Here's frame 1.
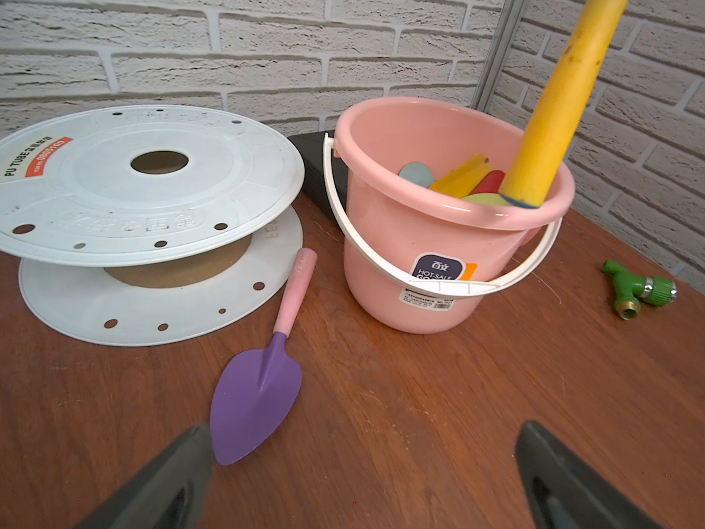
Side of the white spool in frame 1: left.
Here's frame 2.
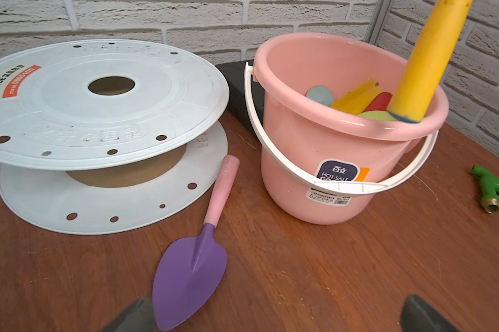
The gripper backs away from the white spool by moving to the right.
